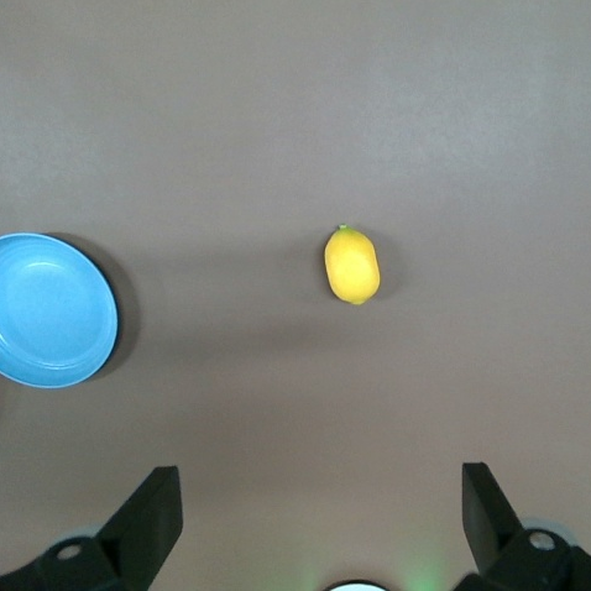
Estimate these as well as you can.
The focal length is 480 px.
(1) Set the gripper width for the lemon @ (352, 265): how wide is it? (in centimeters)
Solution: Around 5.7cm
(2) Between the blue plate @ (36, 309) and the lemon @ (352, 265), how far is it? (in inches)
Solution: Around 16.1in
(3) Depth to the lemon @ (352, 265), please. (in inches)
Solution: Around 20.4in
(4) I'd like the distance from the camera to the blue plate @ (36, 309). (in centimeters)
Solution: Around 59.6cm
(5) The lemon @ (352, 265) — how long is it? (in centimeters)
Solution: Around 9.2cm
